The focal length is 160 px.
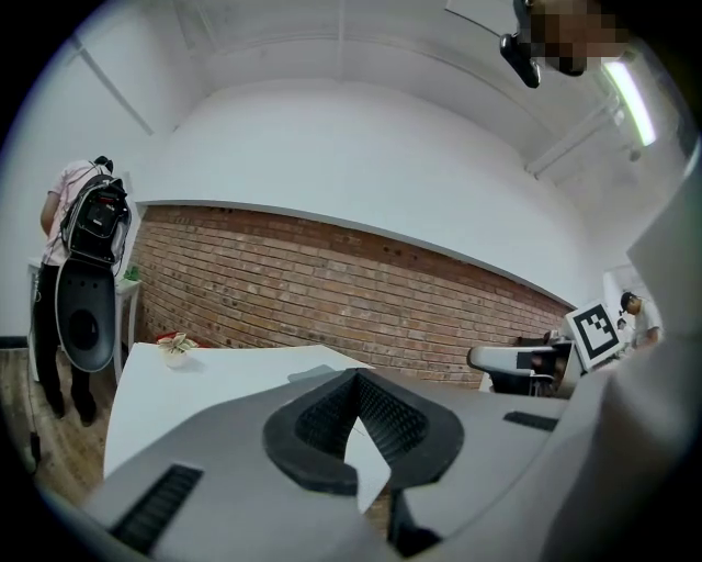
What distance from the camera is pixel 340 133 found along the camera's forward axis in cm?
91.8

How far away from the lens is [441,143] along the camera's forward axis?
967 mm

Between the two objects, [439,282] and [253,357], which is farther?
[439,282]

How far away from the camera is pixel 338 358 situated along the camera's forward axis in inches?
28.43

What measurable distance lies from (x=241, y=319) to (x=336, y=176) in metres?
1.010

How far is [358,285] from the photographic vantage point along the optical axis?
0.937 meters

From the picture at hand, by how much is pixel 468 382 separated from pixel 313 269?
1.280 m

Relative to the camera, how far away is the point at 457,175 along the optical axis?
93.3 centimetres

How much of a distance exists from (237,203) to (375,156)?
35.71 inches

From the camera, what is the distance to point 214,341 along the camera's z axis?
0.832 m

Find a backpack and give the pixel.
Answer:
(94, 214)

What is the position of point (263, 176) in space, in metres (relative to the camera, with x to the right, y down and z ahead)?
(-0.538, -0.650, 0.847)

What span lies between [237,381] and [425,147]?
159.5cm

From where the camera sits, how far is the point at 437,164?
3.054 feet

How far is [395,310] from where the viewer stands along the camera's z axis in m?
0.932

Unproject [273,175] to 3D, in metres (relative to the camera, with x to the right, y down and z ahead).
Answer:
(-0.472, -0.650, 0.850)
